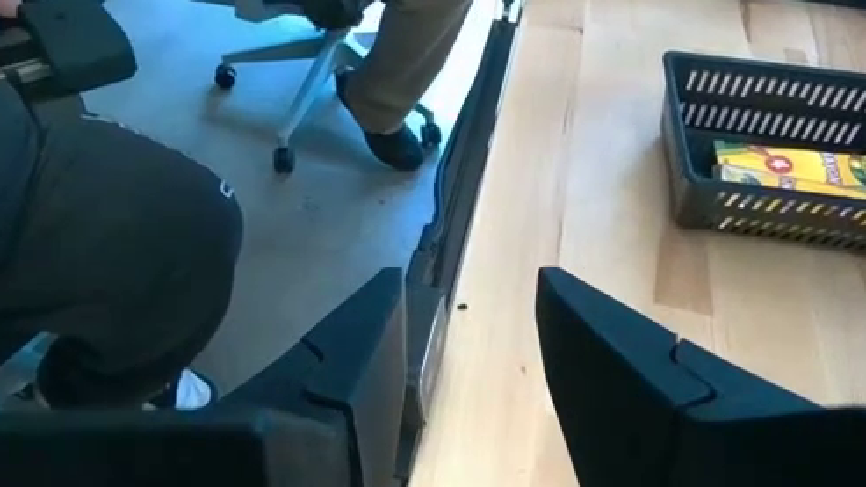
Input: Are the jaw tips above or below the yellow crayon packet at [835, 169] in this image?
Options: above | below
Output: below
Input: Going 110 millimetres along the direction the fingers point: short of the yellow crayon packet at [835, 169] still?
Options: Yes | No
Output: Yes
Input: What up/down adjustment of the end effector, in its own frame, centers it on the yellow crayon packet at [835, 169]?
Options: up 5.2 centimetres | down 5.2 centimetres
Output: down 5.2 centimetres
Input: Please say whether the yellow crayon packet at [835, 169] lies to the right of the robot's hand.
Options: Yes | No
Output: Yes
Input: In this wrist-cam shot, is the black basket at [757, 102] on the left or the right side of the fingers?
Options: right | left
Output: right
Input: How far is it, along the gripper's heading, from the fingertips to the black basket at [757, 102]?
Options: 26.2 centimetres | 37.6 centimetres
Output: 26.2 centimetres
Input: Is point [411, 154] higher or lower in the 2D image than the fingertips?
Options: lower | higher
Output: higher
